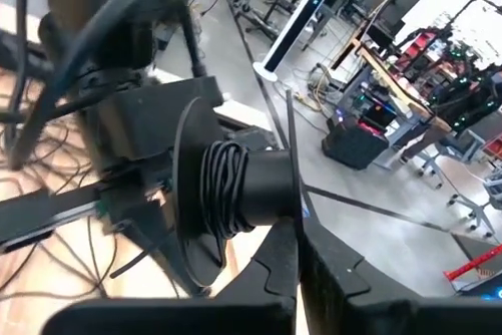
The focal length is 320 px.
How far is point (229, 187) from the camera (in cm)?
11.4
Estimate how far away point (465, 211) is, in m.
4.21
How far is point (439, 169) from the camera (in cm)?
461.0
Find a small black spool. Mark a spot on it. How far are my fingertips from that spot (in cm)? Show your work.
Where the fingertips would meet: pixel (294, 231), depth ≈ 10.9 cm
Small black spool: pixel (236, 185), depth ≈ 11.3 cm
Ahead = object depth - fingertip depth = 11.3 - 10.9 = 0.4 cm
Right of the fingertips ≈ -2.0 cm
Down from the fingertips ≈ -1.5 cm
Straight-line distance = sqrt(ahead^2 + right^2 + down^2) = sqrt(0.4^2 + (-2.0)^2 + (-1.5)^2) = 2.5 cm
